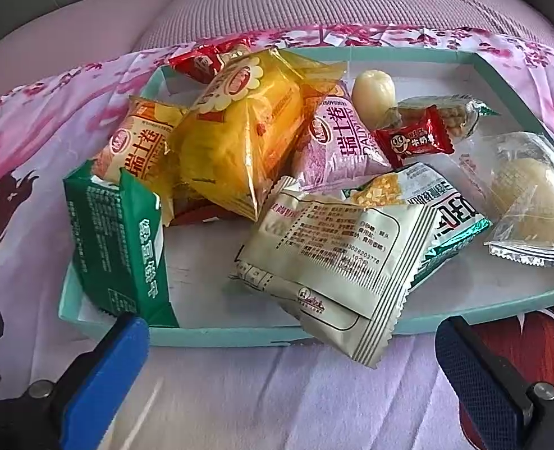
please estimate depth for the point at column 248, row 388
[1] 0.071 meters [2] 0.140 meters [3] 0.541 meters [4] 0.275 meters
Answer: 2
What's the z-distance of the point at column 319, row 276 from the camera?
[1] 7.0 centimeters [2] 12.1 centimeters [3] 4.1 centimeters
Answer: 2
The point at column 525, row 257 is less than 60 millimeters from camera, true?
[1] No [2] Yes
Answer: 1
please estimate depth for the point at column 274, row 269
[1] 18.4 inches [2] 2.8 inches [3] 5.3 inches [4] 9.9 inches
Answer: 3
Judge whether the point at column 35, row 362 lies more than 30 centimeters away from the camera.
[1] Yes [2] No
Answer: 2
